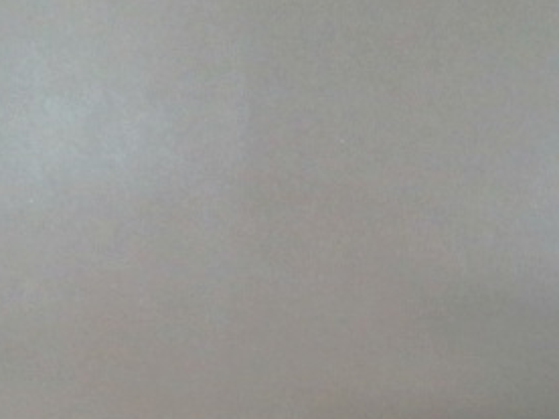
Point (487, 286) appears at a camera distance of 0.55 metres.
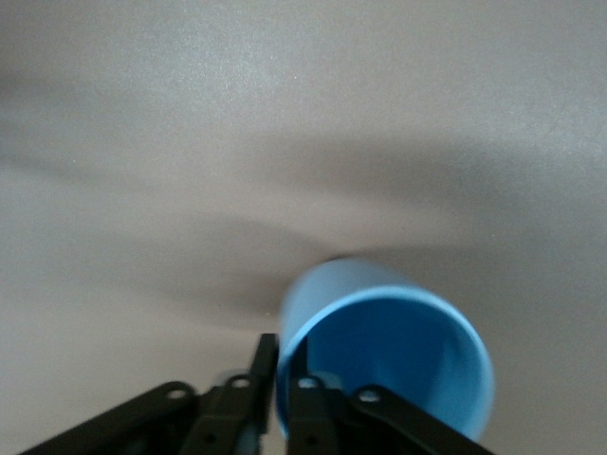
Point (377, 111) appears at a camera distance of 0.21 metres.
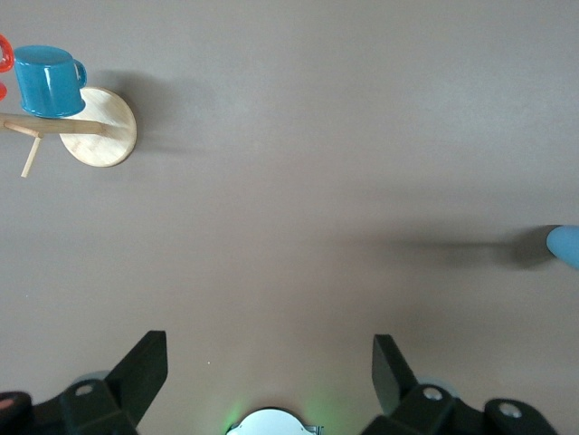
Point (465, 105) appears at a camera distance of 0.58 metres.
